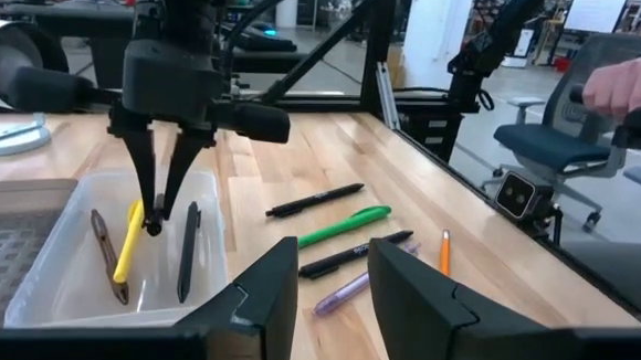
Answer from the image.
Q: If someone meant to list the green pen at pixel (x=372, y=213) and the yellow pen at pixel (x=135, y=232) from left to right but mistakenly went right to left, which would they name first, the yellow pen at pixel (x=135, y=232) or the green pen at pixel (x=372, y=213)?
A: The green pen.
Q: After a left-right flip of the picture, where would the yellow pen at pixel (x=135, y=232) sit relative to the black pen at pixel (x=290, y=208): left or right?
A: Right.
